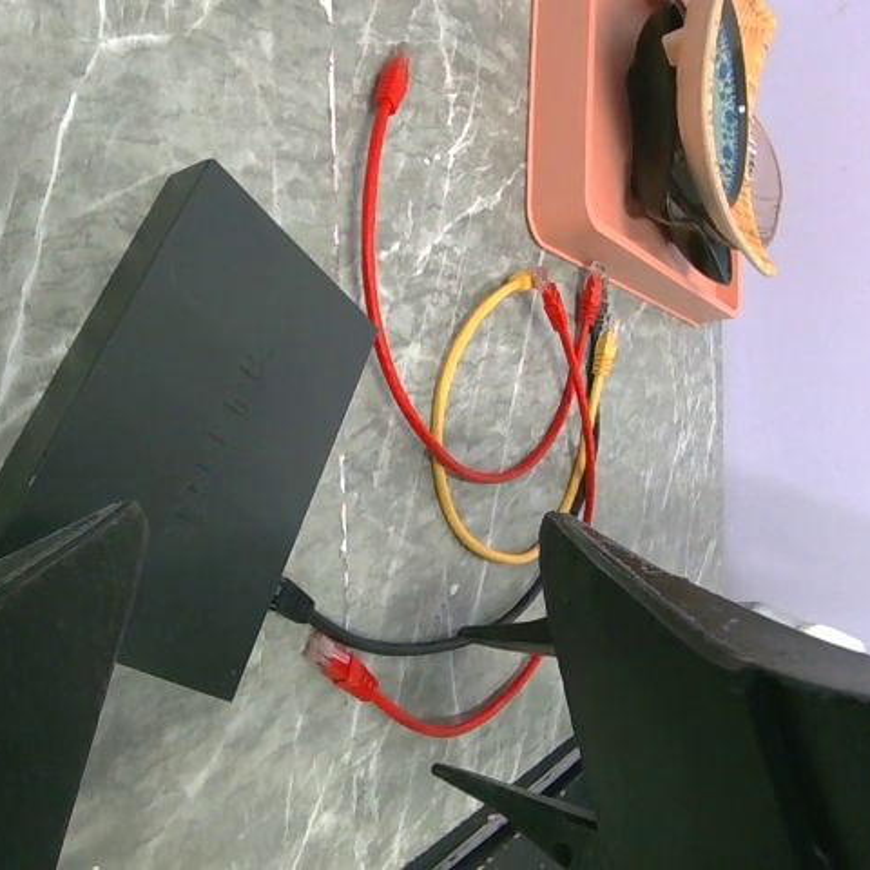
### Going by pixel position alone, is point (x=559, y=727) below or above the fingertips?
below

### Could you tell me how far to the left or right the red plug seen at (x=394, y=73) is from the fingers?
right 1.6cm

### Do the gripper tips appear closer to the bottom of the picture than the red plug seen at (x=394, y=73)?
yes

